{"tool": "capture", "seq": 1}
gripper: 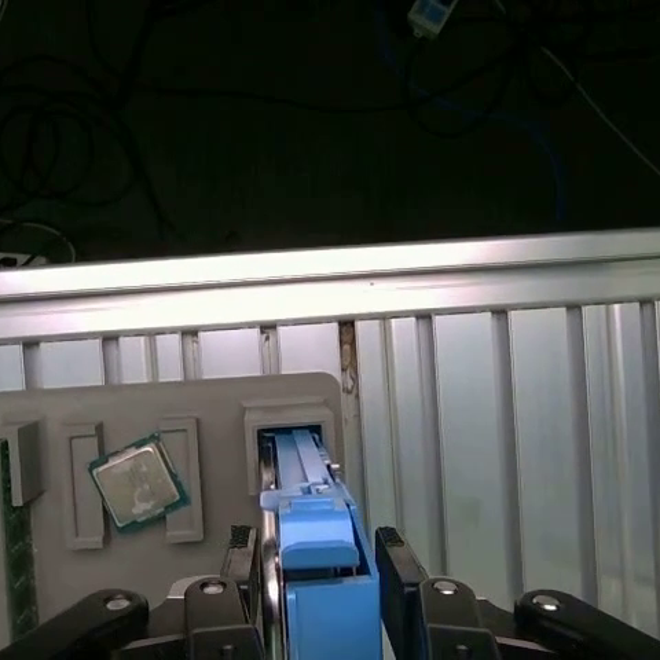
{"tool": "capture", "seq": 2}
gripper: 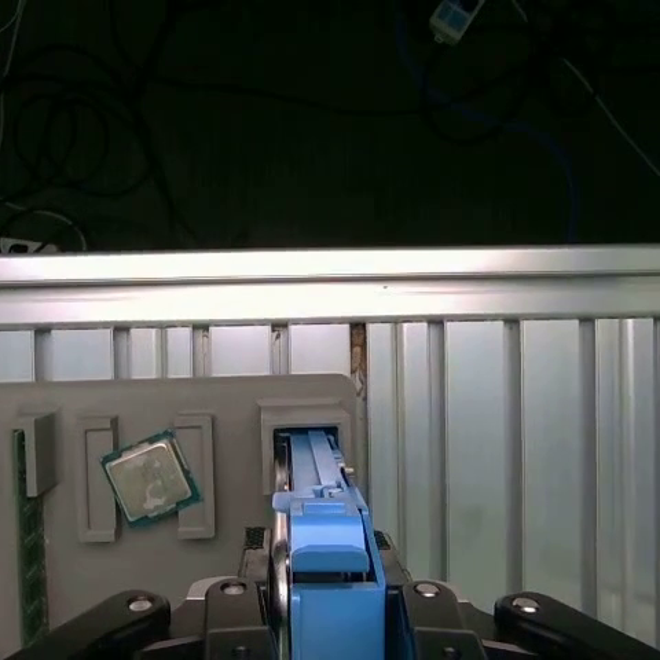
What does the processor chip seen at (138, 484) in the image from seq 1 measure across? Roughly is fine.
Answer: 4 cm
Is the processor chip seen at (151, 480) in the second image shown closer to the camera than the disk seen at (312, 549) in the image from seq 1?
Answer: No
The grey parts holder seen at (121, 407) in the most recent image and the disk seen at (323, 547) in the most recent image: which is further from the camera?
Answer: The grey parts holder
